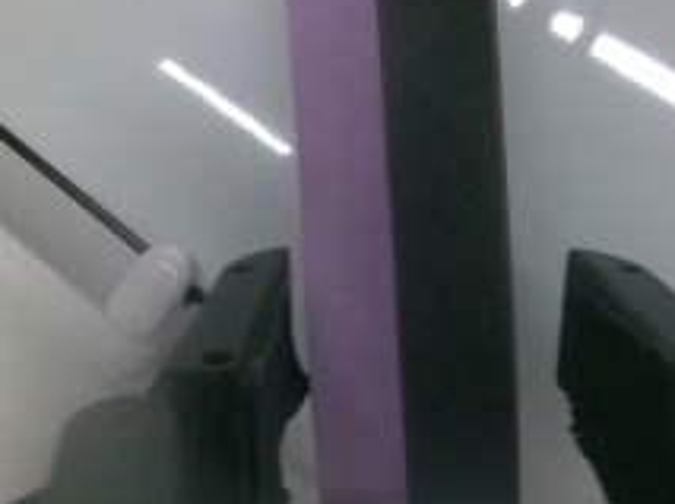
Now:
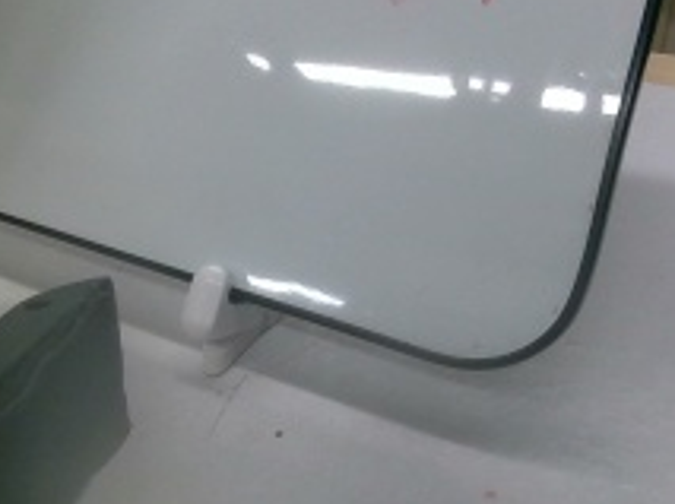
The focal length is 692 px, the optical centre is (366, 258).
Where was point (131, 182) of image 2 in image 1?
[90, 73]
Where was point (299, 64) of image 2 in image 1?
hidden
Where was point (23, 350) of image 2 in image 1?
on the gripper
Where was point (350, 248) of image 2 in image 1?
hidden
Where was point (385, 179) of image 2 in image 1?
hidden
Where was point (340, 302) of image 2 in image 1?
hidden
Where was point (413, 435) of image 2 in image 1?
out of view
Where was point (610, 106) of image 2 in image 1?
out of view
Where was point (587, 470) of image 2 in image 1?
out of view
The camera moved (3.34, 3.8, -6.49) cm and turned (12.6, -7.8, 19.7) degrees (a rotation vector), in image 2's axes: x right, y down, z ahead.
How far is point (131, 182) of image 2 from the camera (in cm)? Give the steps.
Same point in image 1: (90, 73)
Lens distortion: small
With the camera's turn undone = (90, 73) rotated by (-12.6, 7.8, -19.7) degrees = (179, 312)
Disparity in y = 312 - 182 = 130 px
Pixels from centre = 312 - 258 = 54 px
Depth = (focal length × move down - pixels from centre × move ahead) / disparity = (692 × 3.8 - 54 × (-6.49)) / 130 = (2629.6 - (-350.46)) / 130 = 2980.06 / 130 = 22.9 cm
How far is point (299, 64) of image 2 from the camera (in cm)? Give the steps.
Same point in image 1: hidden, so can't triangulate
Estimated depth ≈ 20.9 cm
